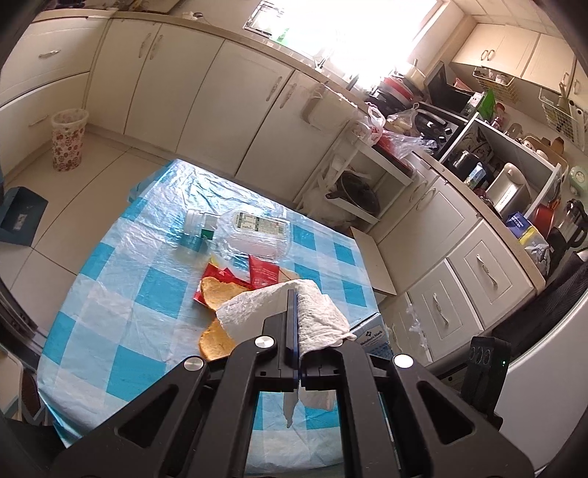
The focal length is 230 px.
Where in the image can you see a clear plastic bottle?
(250,235)

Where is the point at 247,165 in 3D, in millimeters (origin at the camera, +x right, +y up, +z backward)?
(-239, 389, -1142)

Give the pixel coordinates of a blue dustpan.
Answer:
[18, 217]

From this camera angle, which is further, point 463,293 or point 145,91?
point 145,91

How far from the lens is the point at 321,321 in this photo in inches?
3.80

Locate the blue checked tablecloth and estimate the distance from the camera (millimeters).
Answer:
(121, 294), 199 millimeters

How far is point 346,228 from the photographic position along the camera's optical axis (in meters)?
1.19

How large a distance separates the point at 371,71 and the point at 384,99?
26.8 cm

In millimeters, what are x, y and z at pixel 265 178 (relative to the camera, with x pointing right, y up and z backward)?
(-150, 328, -1206)

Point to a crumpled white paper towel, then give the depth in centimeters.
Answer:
[316, 316], 10.0 centimeters

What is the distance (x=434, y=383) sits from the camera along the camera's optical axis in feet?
0.17

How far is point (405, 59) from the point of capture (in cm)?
106.5

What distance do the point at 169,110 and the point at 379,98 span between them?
4.351 ft

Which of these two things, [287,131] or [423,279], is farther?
[287,131]

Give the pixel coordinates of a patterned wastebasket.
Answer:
(68, 140)

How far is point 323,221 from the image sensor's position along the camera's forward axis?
3.859 feet

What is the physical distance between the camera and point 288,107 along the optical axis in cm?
95.1

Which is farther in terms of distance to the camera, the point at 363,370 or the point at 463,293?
the point at 463,293

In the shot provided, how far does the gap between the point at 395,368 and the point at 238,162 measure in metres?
1.20

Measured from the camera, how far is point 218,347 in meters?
0.22

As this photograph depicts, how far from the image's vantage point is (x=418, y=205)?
942mm

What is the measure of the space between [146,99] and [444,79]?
185.9 cm
